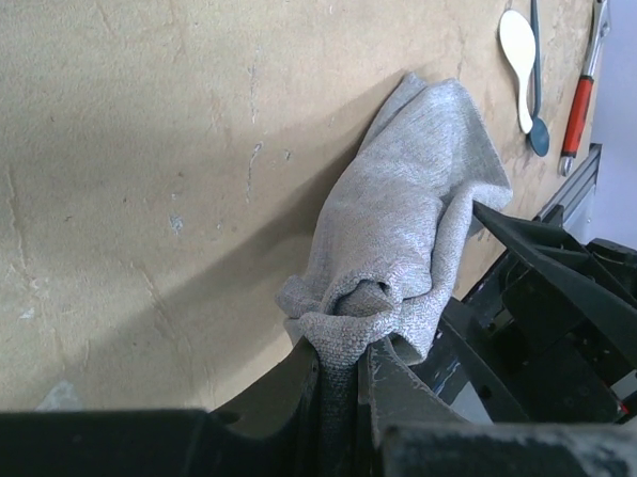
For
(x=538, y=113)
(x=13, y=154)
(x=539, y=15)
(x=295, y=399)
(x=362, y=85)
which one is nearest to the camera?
(x=295, y=399)

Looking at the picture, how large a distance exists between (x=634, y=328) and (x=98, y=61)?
25.5 centimetres

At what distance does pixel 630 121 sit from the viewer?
0.674m

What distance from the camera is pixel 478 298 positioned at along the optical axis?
0.502 m

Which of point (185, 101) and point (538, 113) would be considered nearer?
point (185, 101)

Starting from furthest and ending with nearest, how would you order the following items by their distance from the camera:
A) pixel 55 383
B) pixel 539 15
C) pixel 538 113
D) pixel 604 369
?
pixel 538 113 > pixel 539 15 > pixel 604 369 > pixel 55 383

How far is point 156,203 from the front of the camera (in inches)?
8.06

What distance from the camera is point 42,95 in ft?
0.545

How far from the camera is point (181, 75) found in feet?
0.652

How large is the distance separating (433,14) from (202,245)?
0.226 meters

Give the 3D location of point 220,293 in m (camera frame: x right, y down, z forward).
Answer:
(-0.049, 0.028, 0.241)

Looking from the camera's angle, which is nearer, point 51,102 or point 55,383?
point 51,102

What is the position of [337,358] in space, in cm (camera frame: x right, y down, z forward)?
(0.5, 2.9, 11.0)

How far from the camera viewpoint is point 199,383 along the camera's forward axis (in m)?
0.245

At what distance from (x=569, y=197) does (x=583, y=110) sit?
0.150 metres

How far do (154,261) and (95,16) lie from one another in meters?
0.097

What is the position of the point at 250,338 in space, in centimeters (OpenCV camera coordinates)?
(-3.7, 5.7, 26.3)

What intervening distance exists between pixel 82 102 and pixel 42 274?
2.53 inches

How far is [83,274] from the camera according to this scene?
0.624 feet

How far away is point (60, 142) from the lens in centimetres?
17.4

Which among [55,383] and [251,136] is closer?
[55,383]

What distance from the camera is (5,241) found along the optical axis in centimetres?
16.9

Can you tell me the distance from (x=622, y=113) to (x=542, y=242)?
58.2 centimetres
